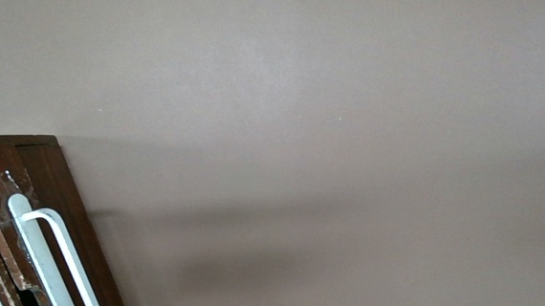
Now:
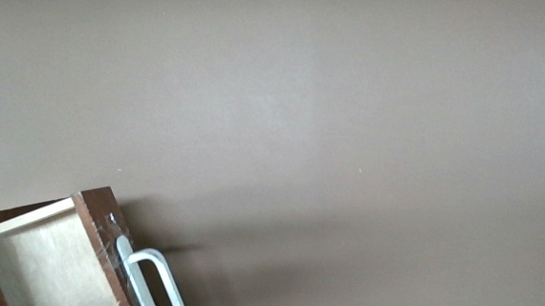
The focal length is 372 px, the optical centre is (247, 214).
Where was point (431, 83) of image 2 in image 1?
[414, 34]
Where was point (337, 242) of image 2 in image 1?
[314, 191]
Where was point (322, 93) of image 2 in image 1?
[306, 39]
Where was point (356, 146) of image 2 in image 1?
[337, 95]
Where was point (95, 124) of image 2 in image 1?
[75, 61]
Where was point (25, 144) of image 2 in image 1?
[2, 79]
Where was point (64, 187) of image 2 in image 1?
[43, 125]
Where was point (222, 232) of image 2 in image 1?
[202, 177]
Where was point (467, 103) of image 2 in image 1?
[448, 57]
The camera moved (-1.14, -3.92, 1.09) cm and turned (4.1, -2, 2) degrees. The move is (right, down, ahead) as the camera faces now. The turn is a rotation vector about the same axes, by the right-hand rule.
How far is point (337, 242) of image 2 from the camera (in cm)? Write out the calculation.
In image 1: (314, 191)
Lens distortion: small
Corrected for the turn = (314, 191) rotated by (-4.1, 2, -2) degrees = (327, 215)
Parallax in y = 215 - 242 = -27 px
Pixels from centre = 215 - 214 = 1 px
Depth = (focal length * move down - pixels from centre * move ahead) / parallax = (372 * (-3.92) - 1 * 1.09) / (-27) = (-1458.24 - 1.09) / (-27) = -1459.33 / (-27) = 54.0 cm
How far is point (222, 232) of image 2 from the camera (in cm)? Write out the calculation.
In image 1: (202, 177)
Lens distortion: small
Corrected for the turn = (202, 177) rotated by (-4.1, 2, -2) degrees = (215, 205)
Parallax in y = 205 - 232 = -27 px
Pixels from centre = 205 - 214 = -9 px
Depth = (focal length * move down - pixels from centre * move ahead) / parallax = (372 * (-3.92) - (-9) * 1.09) / (-27) = (-1458.24 - (-9.81)) / (-27) = -1448.43 / (-27) = 53.6 cm
